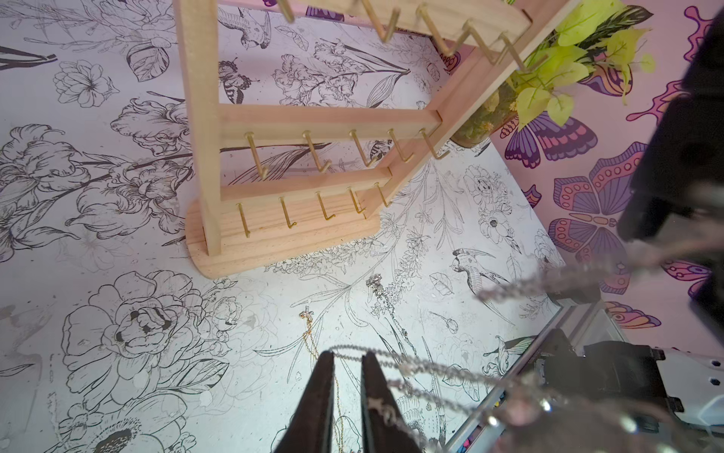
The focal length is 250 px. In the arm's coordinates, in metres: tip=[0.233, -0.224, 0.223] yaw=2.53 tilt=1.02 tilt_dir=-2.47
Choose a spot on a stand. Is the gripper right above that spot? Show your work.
Stand: pixel (313, 121)
Going straight down, the gripper lands at: (265, 365)
Error right in the image ≈ -0.015 m (as if seen from straight overhead; perspective puts the point's pixel right of the landing spot)
Error up in the image ≈ 0.141 m
Image right, in the arm's axes = (cos(yaw), sin(yaw)) = (cos(2.53), sin(2.53)) = (-0.819, 0.574)
Image up, in the arm's axes = (-sin(yaw), cos(yaw)) = (-0.574, -0.819)
Move = error right · image right + error up · image up = -0.015 · (-0.819, 0.574) + 0.141 · (-0.574, -0.819) = (-0.069, -0.124) m
Goal = tip + move = (0.233, -0.224) + (-0.069, -0.124) = (0.164, -0.348) m
Distance to move = √((-0.069)² + (-0.124)²) = 0.142 m
Lined up (within 0.02 m)? 0.142 ≥ 0.02, so no
